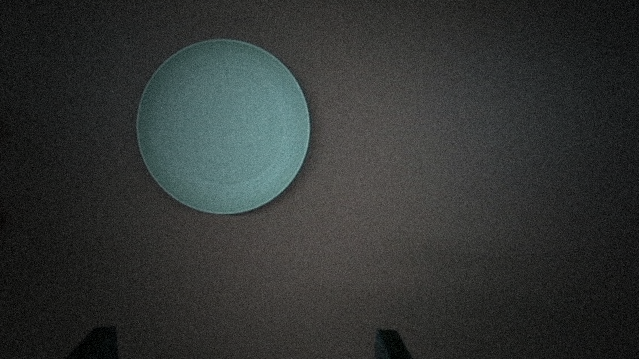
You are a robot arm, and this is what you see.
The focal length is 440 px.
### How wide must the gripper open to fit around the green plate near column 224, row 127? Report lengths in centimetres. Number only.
22.9

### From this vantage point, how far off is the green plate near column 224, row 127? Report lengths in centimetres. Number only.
59.1

